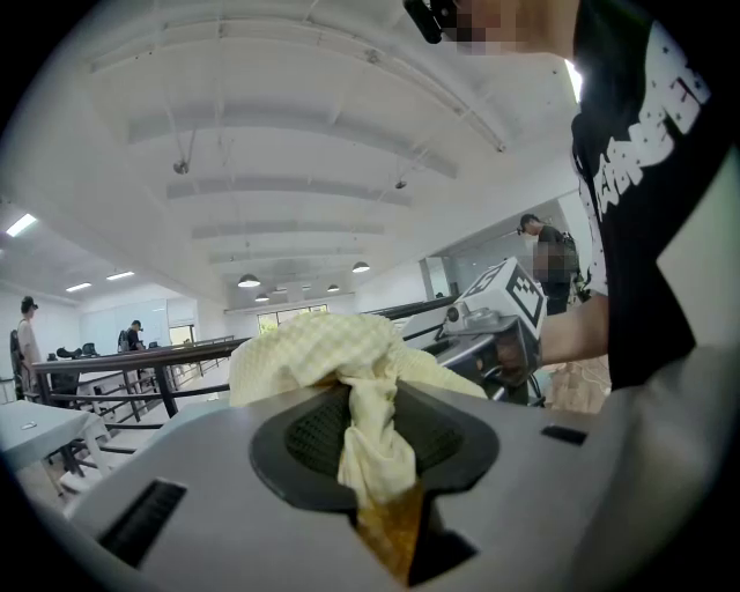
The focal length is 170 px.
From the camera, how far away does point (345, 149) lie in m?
2.473

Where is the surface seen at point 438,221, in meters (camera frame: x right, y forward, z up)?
(1.782, 4.064, 1.897)

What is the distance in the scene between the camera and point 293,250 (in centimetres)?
551.1

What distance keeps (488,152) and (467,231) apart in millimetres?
1761

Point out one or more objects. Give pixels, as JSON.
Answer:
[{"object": "cloth", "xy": [372, 435]}]

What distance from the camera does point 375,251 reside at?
6691 mm

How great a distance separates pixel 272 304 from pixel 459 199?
6.943 meters

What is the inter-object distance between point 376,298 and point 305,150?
5.404 metres

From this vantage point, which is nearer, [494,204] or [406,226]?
[494,204]

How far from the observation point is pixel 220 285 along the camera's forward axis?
5.141 metres

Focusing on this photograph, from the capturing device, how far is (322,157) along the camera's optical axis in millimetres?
2563

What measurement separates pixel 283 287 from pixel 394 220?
4677 millimetres

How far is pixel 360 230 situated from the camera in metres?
5.374

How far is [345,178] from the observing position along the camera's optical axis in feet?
10.694

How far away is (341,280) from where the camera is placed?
683.1 cm

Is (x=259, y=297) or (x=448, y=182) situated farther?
(x=259, y=297)

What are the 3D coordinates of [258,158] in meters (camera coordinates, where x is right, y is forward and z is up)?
(-1.853, 2.175, 2.300)

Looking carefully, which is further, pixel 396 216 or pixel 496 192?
pixel 396 216
